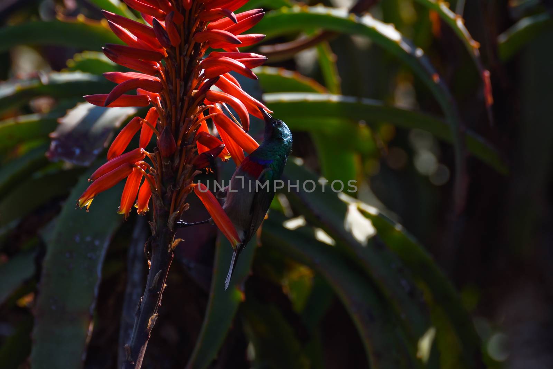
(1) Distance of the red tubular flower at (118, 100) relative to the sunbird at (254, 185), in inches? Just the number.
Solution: 4
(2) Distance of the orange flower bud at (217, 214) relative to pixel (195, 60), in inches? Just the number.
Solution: 4
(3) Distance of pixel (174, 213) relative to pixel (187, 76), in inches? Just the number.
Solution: 3
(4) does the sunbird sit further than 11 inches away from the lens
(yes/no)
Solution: yes
